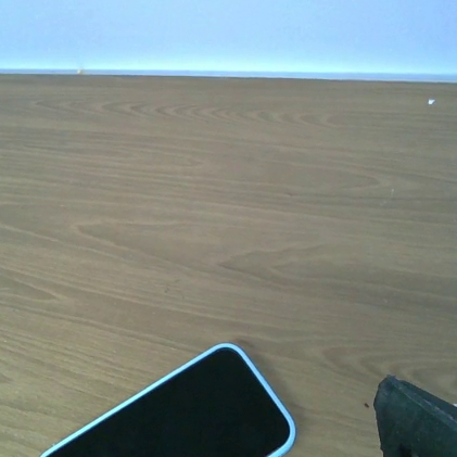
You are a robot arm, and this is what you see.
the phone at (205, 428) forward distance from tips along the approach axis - 11.0 centimeters
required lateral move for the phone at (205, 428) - Right
